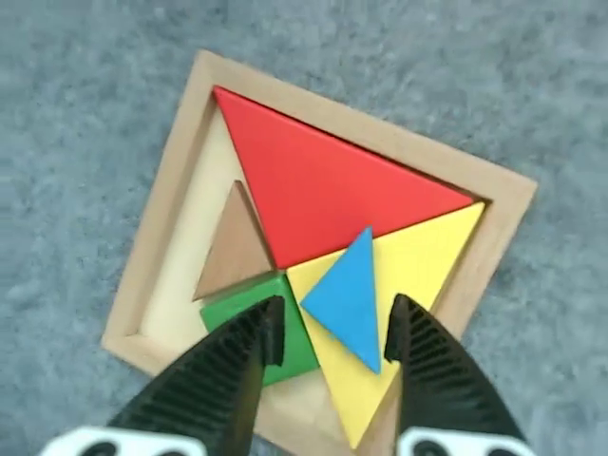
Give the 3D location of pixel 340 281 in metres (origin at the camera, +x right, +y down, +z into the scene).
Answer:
(0.008, 0.017, 0.137)

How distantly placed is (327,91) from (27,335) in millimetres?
166

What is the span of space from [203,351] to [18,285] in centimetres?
13.7

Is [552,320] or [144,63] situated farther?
[144,63]

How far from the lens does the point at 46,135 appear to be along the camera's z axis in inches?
6.96

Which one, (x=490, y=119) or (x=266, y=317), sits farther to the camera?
(x=490, y=119)

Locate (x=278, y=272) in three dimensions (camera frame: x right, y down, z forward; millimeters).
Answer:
(-13, 16, 151)

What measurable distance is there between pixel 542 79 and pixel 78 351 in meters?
0.203

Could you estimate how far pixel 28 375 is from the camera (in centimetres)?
18.9

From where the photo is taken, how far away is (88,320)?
0.589 feet

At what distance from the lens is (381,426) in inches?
5.79

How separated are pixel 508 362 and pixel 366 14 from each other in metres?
0.124

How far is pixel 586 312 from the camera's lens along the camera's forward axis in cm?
13.5

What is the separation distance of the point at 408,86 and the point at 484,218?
49 millimetres

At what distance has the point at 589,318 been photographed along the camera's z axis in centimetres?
13.5

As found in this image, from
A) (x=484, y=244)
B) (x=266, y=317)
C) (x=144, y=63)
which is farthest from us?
(x=144, y=63)

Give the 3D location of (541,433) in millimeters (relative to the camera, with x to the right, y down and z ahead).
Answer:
(75, 68, 141)

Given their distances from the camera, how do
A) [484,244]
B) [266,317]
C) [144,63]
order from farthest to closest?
[144,63], [484,244], [266,317]

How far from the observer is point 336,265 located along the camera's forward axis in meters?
0.138

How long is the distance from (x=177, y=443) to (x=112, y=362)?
122 mm

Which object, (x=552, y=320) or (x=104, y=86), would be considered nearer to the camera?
(x=552, y=320)

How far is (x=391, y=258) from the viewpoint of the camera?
13.9 centimetres

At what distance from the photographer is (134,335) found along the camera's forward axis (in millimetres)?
168
